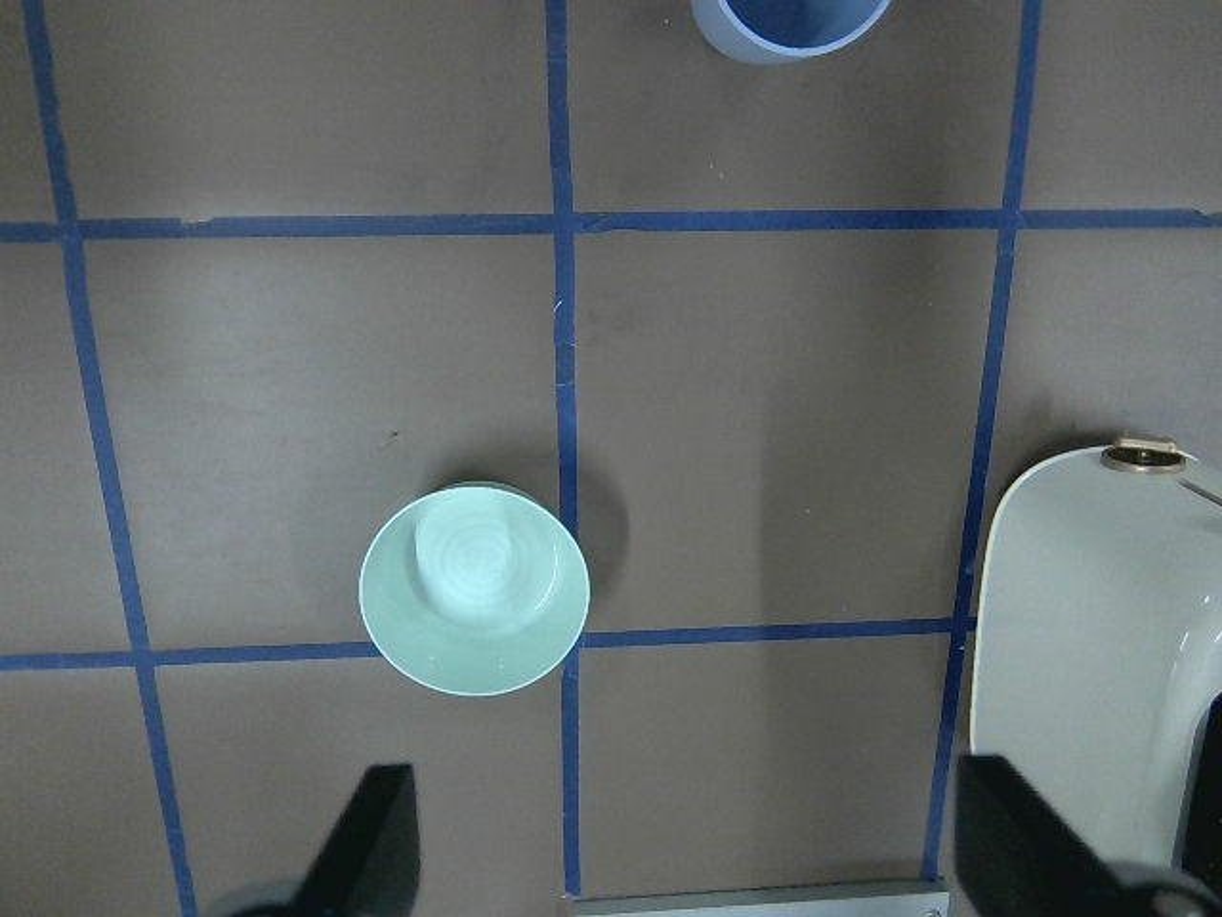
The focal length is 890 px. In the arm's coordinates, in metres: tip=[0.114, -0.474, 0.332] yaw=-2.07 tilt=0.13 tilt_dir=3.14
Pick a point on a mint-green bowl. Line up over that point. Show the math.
Mint-green bowl: pixel (474, 591)
Going straight down, the gripper lands at: (596, 424)
Gap right in the picture ~ -0.074 m
Gap up in the picture ~ -0.097 m
Picture right, in the arm's axes = (cos(yaw), sin(yaw)) = (cos(-2.07), sin(-2.07)) = (-0.479, -0.878)
Picture up, in the arm's axes = (-sin(yaw), cos(yaw)) = (0.878, -0.479)
Move = gap right * picture right + gap up * picture up = -0.074 * (-0.479, -0.878) + (-0.097) * (0.878, -0.479) = (-0.050, 0.111) m
Goal = tip + move = (0.114, -0.474) + (-0.050, 0.111) = (0.064, -0.363) m
Length of the move = sqrt((-0.050)**2 + 0.111**2) = 0.122 m
Lined up to begin with (within 0.02 m)? 0.122 >= 0.02, so no
